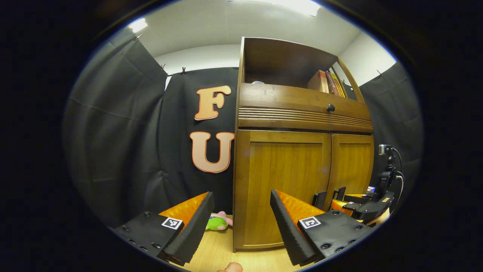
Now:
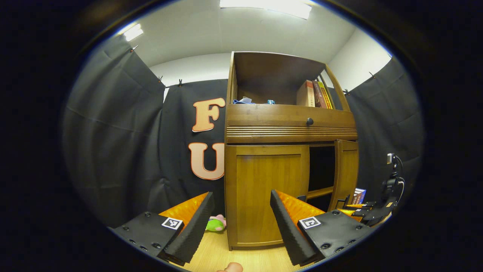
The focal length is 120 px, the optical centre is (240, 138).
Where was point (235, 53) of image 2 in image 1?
[246, 38]
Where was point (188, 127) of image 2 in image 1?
[190, 116]
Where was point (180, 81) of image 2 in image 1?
[183, 69]
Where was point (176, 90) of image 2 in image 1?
[178, 78]
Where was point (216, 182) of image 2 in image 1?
[219, 175]
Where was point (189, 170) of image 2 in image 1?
[190, 162]
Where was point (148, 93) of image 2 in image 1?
[149, 81]
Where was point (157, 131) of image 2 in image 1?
[156, 120]
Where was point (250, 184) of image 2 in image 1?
[265, 177]
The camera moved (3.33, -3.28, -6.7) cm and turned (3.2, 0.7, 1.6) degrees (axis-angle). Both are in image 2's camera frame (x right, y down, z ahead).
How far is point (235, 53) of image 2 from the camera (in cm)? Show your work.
Same point in image 1: (246, 38)
Lens distortion: too large to triangulate
Depth by eye ≈ 54.5 cm
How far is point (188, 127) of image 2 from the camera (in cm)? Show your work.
Same point in image 1: (190, 116)
Lens distortion: small
With the camera's turn undone = (190, 116) rotated by (-3.2, -0.7, -1.6) degrees = (188, 124)
Parallax in y = 124 - 127 = -3 px, too small to triangulate
Depth by eye ≈ 86.9 cm
